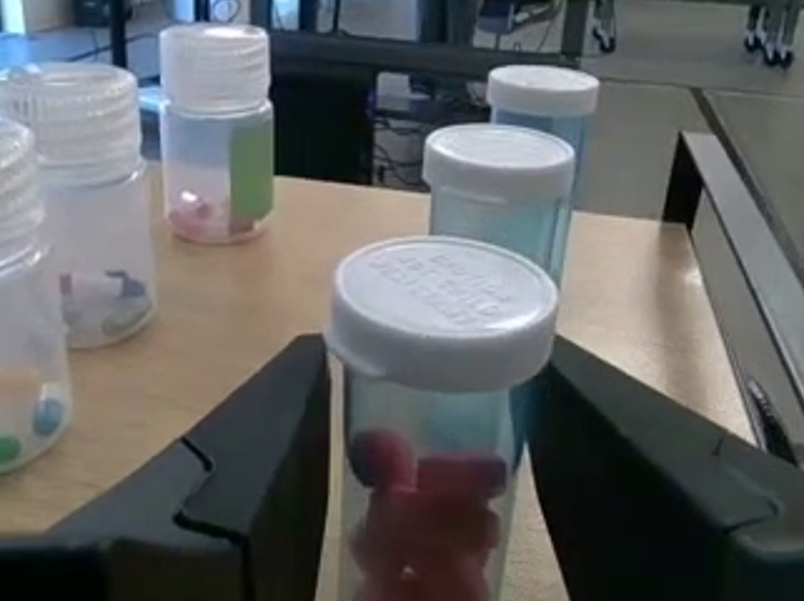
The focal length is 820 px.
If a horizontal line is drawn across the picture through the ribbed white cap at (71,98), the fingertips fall below it.
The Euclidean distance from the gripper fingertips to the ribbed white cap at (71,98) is 4.3 inches.
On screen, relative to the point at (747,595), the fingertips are higher.
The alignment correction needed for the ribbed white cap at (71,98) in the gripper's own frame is 2.9 inches to the left and 0.8 inches up.
